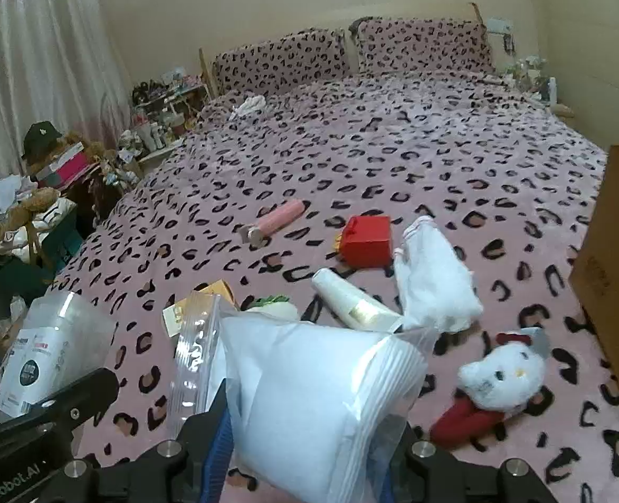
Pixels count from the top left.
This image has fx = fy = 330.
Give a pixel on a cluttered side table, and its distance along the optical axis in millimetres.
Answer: (37, 200), 893 mm
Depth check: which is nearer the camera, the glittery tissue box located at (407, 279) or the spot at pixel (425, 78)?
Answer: I can't find the glittery tissue box in this picture.
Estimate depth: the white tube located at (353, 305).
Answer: Approx. 309 mm.
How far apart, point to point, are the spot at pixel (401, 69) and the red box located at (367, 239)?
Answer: Approx. 1490 mm.
